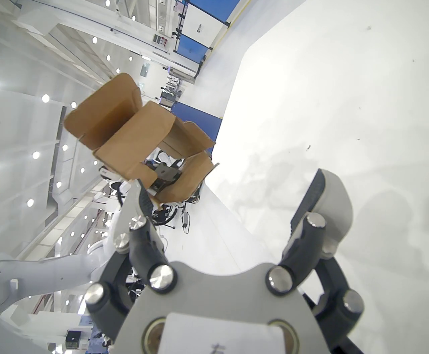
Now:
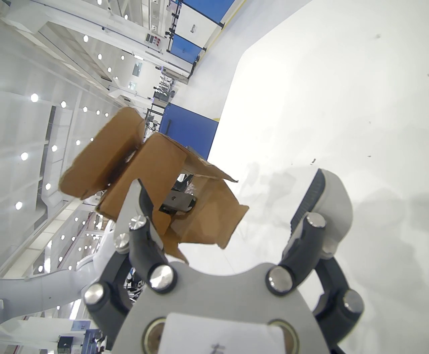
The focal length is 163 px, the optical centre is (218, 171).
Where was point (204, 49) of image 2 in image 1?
[210, 48]
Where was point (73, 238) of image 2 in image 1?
[82, 235]
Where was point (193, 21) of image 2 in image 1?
[199, 21]
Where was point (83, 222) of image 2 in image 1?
[92, 220]
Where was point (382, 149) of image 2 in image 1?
[370, 132]
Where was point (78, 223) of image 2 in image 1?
[87, 220]
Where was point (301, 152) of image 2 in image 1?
[297, 140]
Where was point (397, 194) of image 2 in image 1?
[383, 172]
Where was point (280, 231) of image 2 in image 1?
[277, 214]
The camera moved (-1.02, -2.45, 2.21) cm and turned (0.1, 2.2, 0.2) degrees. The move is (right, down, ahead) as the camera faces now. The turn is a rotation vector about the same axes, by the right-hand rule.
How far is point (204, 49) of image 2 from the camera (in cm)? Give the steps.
Same point in image 1: (210, 48)
Lens distortion: too large to triangulate
Estimated depth ≈ 469.1 cm
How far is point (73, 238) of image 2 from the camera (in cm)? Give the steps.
Same point in image 1: (82, 235)
Lens distortion: too large to triangulate
Estimated depth ≈ 519.0 cm
